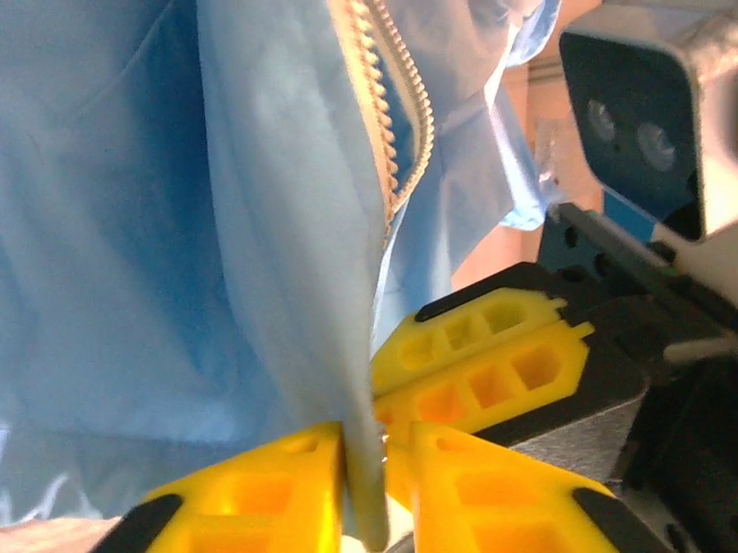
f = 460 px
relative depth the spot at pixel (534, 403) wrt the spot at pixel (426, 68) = -20.8 cm
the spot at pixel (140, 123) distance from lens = 15.1 cm
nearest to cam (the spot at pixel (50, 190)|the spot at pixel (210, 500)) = the spot at pixel (210, 500)
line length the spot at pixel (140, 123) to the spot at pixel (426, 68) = 21.2 cm
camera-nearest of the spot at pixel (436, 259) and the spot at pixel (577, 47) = the spot at pixel (577, 47)
